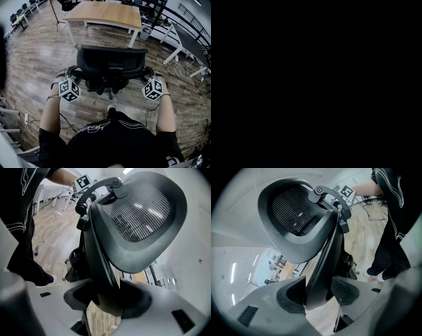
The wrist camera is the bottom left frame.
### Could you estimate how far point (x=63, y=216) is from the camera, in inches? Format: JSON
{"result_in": 49.5}

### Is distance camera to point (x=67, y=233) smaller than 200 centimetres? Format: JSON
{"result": true}

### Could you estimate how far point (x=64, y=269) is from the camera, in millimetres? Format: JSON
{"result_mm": 787}

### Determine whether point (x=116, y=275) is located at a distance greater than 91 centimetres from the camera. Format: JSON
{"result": true}

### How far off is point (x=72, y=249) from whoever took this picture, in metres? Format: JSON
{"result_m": 1.043}

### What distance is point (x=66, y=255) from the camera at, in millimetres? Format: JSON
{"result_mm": 916}

